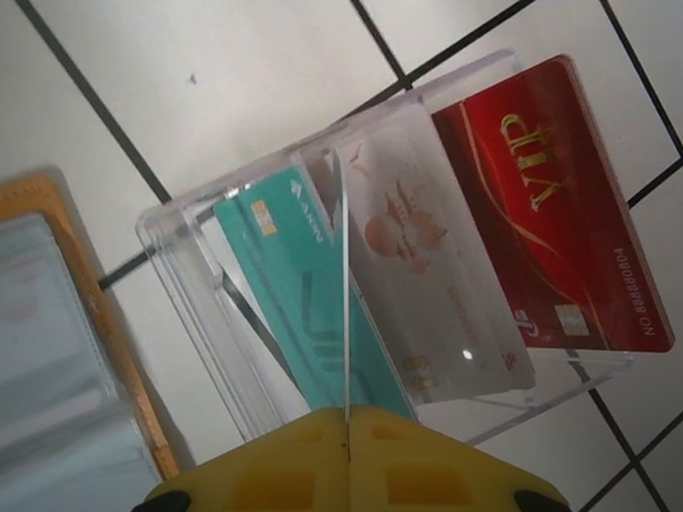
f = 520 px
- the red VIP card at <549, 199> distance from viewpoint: 148 mm
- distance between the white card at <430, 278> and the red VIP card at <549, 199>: 41 mm
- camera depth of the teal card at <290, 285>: 155 mm
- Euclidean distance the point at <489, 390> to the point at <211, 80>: 139 mm
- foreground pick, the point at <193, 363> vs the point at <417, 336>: The point at <417, 336>
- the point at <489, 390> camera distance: 157 mm
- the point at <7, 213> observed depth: 165 mm
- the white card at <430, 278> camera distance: 152 mm
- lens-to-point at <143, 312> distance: 181 mm
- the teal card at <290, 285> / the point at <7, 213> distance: 95 mm
